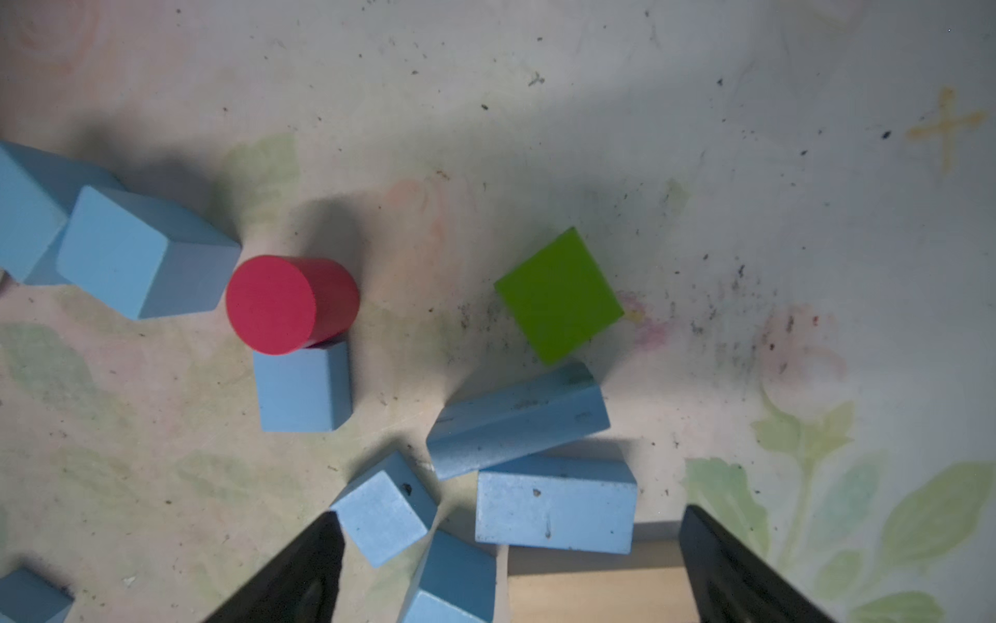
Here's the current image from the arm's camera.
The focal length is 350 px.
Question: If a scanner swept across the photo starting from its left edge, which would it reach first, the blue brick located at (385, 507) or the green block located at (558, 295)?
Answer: the blue brick

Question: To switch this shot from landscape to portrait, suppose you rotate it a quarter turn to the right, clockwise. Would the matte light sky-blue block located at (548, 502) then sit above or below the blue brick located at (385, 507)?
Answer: below

